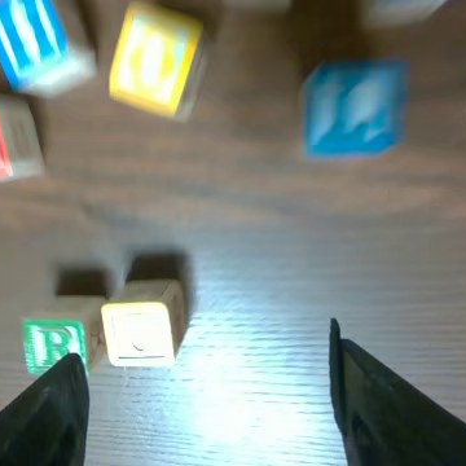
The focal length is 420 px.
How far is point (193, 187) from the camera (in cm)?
19.9
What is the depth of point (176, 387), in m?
0.22
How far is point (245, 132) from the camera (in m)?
0.19
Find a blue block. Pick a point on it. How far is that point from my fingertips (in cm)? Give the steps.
Where the fingertips would meet: pixel (198, 385), depth: about 9.5 cm
Blue block: pixel (354, 91), depth: about 15.1 cm
Ahead = object depth - fingertip depth = 15.1 - 9.5 = 5.6 cm
Right of the fingertips: about 5.6 cm
Down from the fingertips: about -8.5 cm
Total distance = sqrt(ahead^2 + right^2 + down^2) = sqrt(5.6^2 + 5.6^2 + (-8.5)^2) = 11.6 cm
